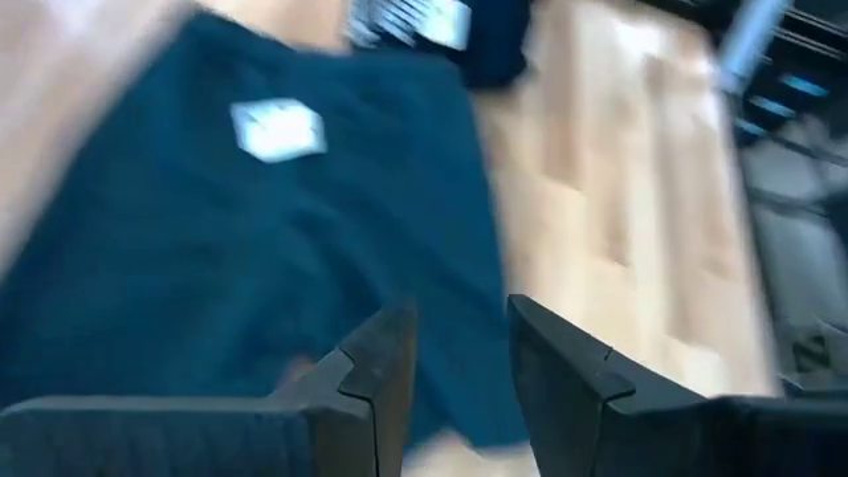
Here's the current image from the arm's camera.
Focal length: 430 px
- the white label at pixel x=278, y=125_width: 63 mm
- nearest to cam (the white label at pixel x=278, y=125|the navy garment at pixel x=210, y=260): the navy garment
